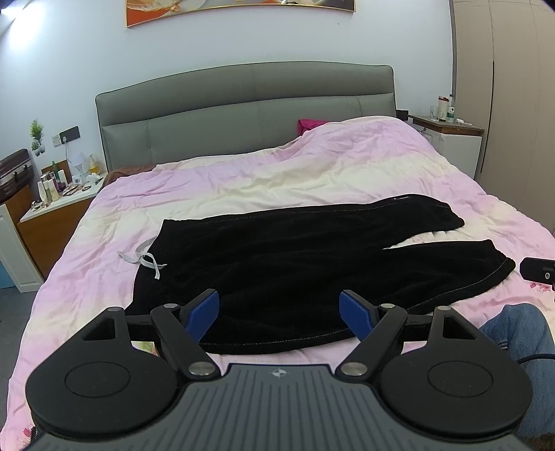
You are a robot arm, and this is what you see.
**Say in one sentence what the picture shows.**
A black gripper with two blue-tipped jaws is in front of a bed with dark clothing laid out on it.

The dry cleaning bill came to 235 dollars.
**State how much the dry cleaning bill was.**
235 dollars

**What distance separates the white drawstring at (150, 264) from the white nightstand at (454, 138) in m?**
The distance is about 1.967m.

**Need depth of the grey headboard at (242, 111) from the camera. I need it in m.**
I'd say 1.301m.

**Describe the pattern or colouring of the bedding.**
It has soft, blotchy patches of pale pink, white and cream.

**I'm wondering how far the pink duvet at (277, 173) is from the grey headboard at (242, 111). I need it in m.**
Estimated: 0.653m.

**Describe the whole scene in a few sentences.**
A bed with a grey headboard and pale bedding has dark clothing spread across it, and small bedside cabinets stand on either side. A black gripper with blue-tipped jaws reaches in from the bottom of the view, and some blue denim is visible at the right. Part of a picture hangs on the white wall above.

